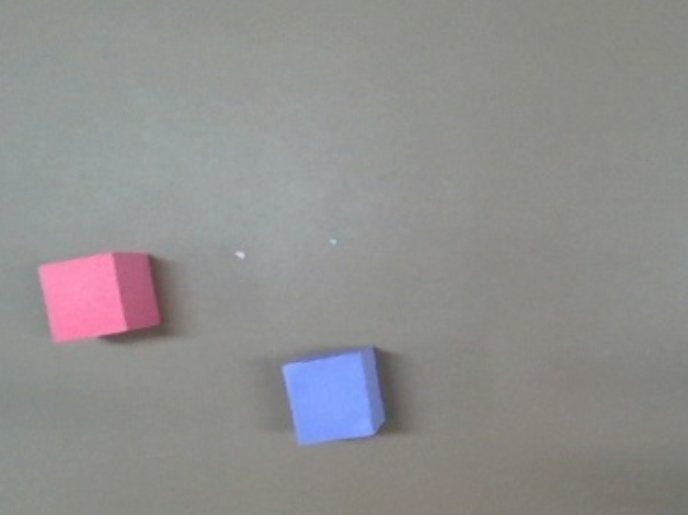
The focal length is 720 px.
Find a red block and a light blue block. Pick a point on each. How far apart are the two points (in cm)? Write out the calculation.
Red block: at (101, 294), depth ≈ 53.7 cm
Light blue block: at (335, 404), depth ≈ 53.6 cm
Gap across the image ≈ 19.4 cm
Depth gap = 53.7 - 53.6 = 0.1 cm
Distance = sqrt(gap across the image^2 + depth gap^2) = sqrt(19.4^2 + 0.1^2) = 19.4 cm
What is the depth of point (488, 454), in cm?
59.1
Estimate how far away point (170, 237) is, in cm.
59.0
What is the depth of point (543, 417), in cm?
58.4
